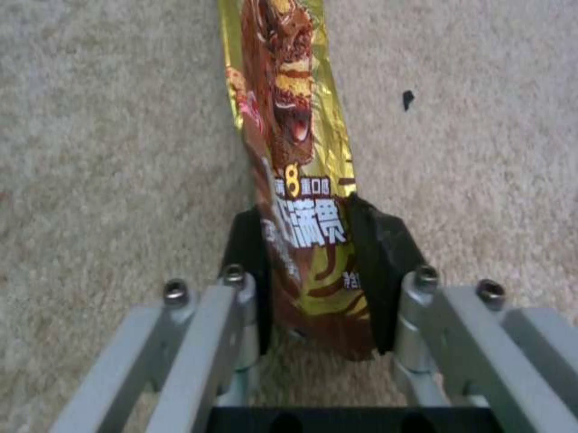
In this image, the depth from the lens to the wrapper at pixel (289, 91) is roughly 5.0 in.
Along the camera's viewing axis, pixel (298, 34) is 5.2 in out.
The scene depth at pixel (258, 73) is 5.0 in.
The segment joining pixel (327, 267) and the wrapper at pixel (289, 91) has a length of 2.3 in.
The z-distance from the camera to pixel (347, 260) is 4.8 in.
